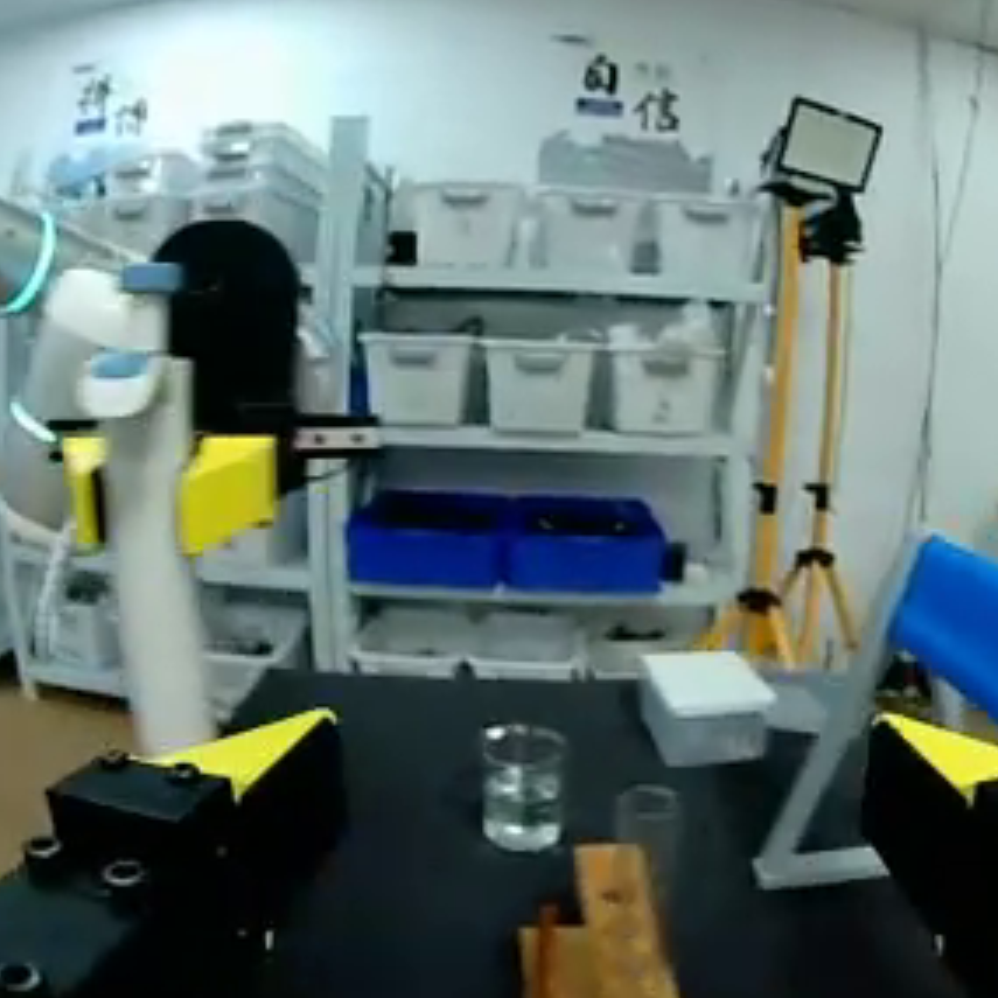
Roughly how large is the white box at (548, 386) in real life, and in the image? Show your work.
Physical size ~ 25.6 cm
Opposite edges: (488, 386), (590, 386)
Size in the image = 590 - 488 = 102 px
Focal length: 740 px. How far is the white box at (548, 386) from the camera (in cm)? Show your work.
Depth = focal length * physical size / size in the image = 740 * 25.6 / 102 = 185.7 cm
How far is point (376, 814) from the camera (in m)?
0.534
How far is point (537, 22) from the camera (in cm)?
228.4
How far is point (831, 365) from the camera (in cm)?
210.4
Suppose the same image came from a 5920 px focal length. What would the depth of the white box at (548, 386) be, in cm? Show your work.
Depth = focal length * physical size / size in the image = 5920 * 25.6 / 102 = 1485.8 cm
